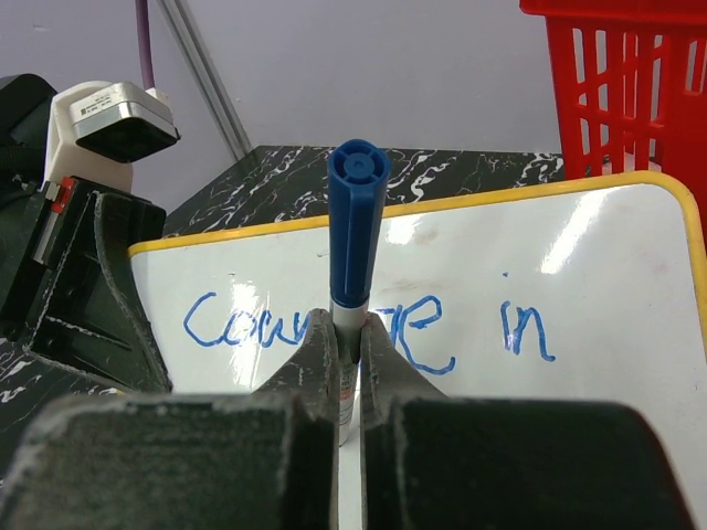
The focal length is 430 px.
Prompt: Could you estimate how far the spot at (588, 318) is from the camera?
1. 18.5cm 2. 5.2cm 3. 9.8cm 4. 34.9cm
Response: 1

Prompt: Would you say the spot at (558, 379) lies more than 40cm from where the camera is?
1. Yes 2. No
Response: 2

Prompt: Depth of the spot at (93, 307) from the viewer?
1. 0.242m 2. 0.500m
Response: 1

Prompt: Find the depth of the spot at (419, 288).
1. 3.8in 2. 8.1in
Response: 2

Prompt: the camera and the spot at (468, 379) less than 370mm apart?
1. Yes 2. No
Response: 1

